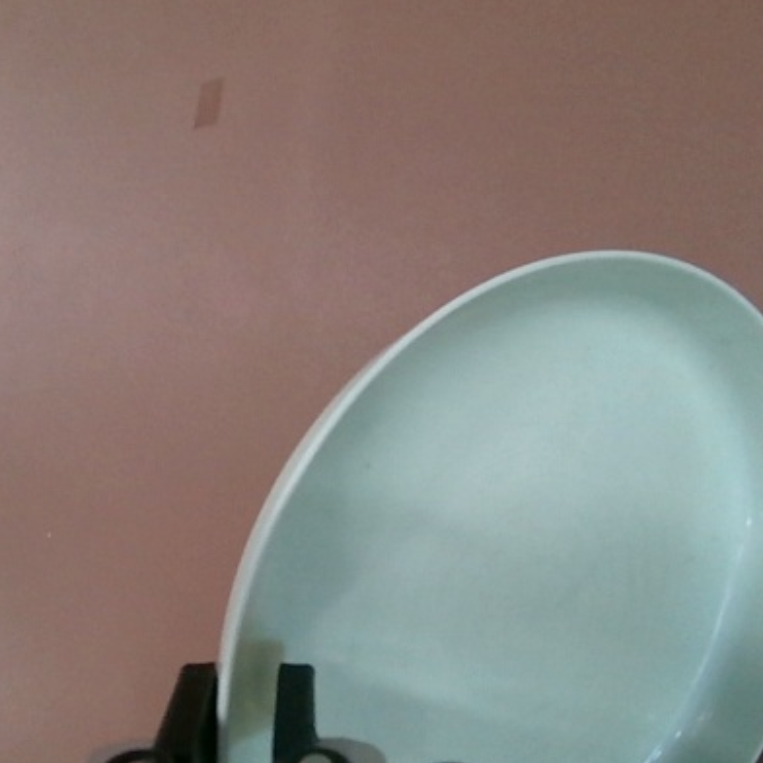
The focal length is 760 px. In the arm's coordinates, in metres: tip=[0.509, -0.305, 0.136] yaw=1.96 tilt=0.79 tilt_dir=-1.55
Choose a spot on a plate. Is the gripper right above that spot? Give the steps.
Plate: pixel (545, 569)
Where the gripper would land: (547, 640)
Offset right in the picture ≈ 0.044 m
Offset up in the picture ≈ 0.028 m
Picture right, in the arm's axes = (cos(yaw), sin(yaw)) = (cos(1.96), sin(1.96)) = (-0.379, 0.925)
Picture up, in the arm's axes = (-sin(yaw), cos(yaw)) = (-0.925, -0.379)
Move = offset right × picture right + offset up × picture up = 0.044 × (-0.379, 0.925) + 0.028 × (-0.925, -0.379) = (-0.043, 0.030) m
Goal = tip + move = (0.509, -0.305) + (-0.043, 0.030) = (0.466, -0.275) m
Length of the move = √((-0.043)² + 0.030²) = 0.052 m
Lined up (within 0.02 m)? 0.052 ≥ 0.02, so no
